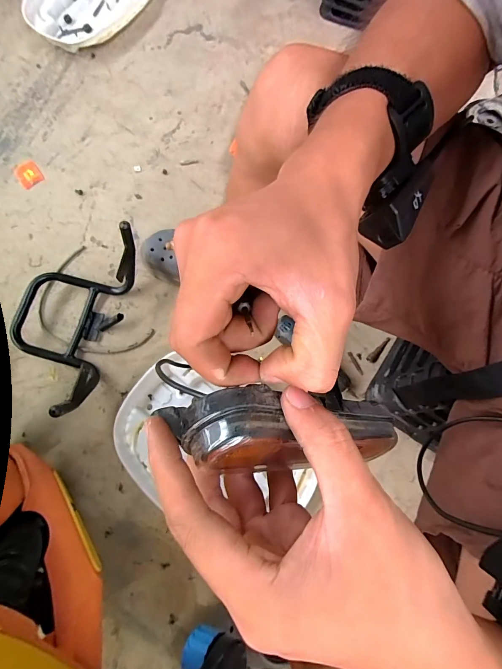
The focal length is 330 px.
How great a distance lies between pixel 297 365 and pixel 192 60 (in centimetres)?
101.1

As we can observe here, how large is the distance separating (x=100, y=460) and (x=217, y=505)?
1.830 ft

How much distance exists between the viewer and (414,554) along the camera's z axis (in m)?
0.126

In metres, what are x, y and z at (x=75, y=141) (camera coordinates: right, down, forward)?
(-0.425, -0.467, 0.798)

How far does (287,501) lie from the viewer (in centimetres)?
18.2

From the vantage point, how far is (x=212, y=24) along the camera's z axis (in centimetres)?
87.1

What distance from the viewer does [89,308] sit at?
0.674 meters

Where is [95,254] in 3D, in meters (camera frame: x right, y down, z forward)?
(-0.338, -0.174, 0.717)

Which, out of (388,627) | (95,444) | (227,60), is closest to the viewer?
(388,627)

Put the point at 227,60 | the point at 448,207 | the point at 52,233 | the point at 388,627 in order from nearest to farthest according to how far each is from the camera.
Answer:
the point at 388,627 → the point at 448,207 → the point at 52,233 → the point at 227,60

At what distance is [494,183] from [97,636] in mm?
597

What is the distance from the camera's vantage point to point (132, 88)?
833 millimetres

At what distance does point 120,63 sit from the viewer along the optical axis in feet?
2.808

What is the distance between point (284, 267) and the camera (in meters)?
0.132

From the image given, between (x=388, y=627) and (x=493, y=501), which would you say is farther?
(x=493, y=501)

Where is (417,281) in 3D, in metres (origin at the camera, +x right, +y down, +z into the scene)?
(0.159, -0.051, 0.311)

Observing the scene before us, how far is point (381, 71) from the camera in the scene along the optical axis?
0.183 meters

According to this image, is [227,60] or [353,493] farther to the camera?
[227,60]

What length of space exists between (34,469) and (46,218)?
0.564 metres

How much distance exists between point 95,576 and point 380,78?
57.1cm

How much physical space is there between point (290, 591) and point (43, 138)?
3.373 feet

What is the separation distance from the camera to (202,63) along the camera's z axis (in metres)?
0.828
